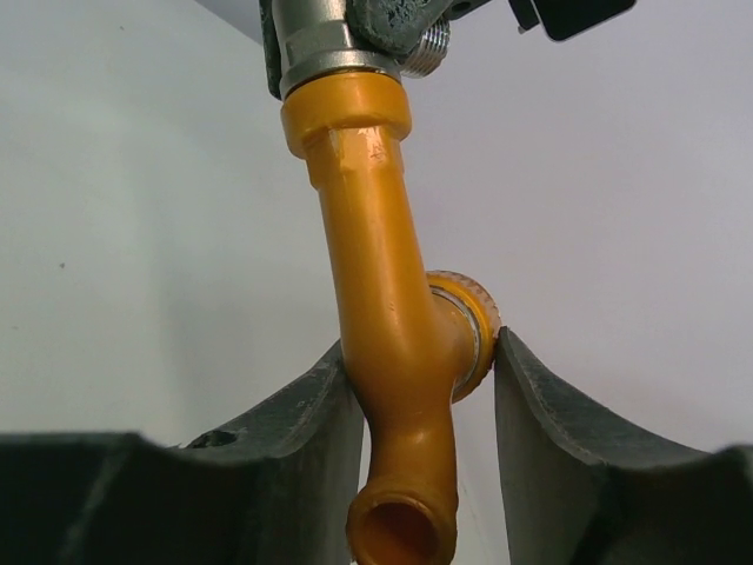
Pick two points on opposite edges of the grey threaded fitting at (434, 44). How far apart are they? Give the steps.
True size: about 1.7 cm
Edge pixels: (409, 77), (449, 27)
Apparent size = sqrt((449 - 409)^2 + (77 - 27)^2) = 64 px
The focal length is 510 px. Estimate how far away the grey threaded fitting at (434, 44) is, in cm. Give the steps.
Depth = focal length * true size / apparent size = 510 * 1.7 / 64 = 13.5 cm
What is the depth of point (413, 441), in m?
0.106
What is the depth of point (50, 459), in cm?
3.4
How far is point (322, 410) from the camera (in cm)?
8.8
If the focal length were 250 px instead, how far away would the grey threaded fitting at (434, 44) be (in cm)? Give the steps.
Depth = focal length * true size / apparent size = 250 * 1.7 / 64 = 6.6 cm
